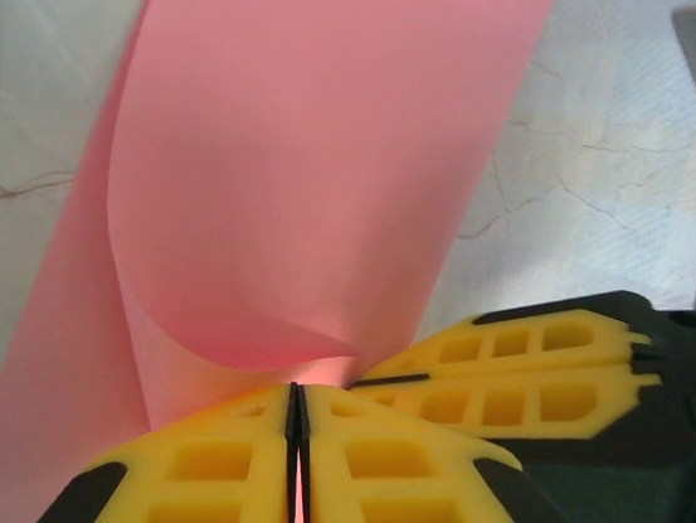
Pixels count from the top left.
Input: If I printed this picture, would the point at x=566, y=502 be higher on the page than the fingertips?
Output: no
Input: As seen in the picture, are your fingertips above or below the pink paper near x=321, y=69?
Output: below
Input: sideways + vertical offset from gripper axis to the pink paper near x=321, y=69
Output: right 0.5 centimeters / up 5.7 centimeters
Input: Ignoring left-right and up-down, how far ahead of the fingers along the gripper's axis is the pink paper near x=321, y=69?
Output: 2.9 centimeters
